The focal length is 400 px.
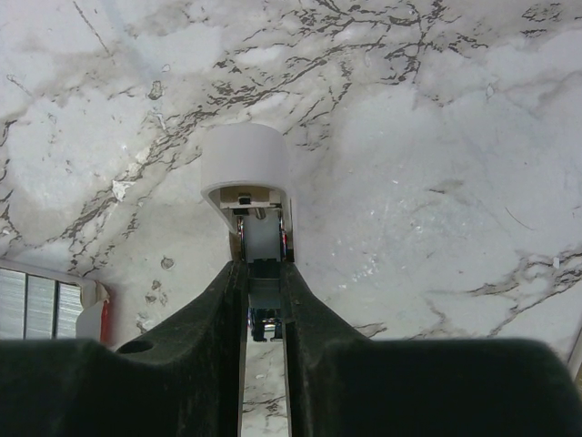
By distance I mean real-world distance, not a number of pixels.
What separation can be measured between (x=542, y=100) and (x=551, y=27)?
0.03 metres

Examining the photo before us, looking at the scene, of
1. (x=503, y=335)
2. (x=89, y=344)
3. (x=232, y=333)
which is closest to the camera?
(x=89, y=344)

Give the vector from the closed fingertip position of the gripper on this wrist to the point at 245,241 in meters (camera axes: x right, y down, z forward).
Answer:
(-0.008, -0.011, 0.006)

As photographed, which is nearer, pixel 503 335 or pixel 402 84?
pixel 402 84

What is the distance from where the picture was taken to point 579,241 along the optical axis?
172 mm

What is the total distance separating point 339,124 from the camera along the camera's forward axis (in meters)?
0.16

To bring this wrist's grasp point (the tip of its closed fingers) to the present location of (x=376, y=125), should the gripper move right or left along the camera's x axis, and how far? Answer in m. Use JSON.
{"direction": "right", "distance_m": 0.045}

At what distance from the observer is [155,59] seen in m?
0.15

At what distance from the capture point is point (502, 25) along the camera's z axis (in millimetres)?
152

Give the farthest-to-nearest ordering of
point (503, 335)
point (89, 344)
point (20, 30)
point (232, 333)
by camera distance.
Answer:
point (503, 335) → point (20, 30) → point (232, 333) → point (89, 344)

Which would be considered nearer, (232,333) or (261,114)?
(232,333)

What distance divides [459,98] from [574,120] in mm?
47

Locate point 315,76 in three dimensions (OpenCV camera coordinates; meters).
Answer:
(0.009, -0.056, 0.156)

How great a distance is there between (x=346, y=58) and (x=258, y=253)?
0.08 m

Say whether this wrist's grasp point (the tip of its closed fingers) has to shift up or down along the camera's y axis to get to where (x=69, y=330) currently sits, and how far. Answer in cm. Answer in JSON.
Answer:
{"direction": "down", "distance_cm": 3.0}

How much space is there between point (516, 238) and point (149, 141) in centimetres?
16.0

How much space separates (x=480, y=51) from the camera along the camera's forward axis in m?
0.15

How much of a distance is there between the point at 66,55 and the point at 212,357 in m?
0.14

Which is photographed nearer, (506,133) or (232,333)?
(232,333)

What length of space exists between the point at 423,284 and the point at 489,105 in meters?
0.08

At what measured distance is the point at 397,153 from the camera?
0.16m

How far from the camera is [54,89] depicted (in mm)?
155

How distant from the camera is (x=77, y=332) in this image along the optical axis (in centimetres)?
17.0

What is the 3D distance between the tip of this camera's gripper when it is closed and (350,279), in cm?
4.5

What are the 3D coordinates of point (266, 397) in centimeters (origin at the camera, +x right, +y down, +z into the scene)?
(-1.2, 8.6, 18.8)

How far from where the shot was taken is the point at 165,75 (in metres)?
0.15

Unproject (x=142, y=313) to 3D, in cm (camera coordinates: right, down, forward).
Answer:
(-6.8, 4.3, 17.8)
